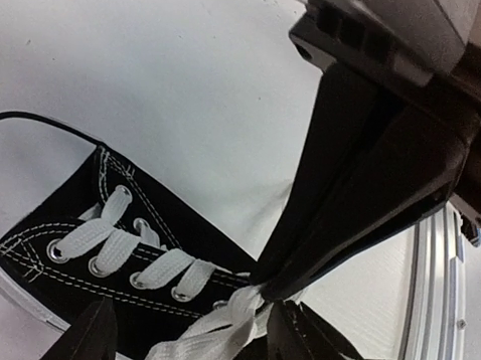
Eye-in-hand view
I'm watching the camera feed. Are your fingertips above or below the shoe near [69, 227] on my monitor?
below
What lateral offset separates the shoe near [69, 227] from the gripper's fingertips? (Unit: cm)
4.9cm to the left
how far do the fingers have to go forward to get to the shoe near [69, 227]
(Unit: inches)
about 1.4in
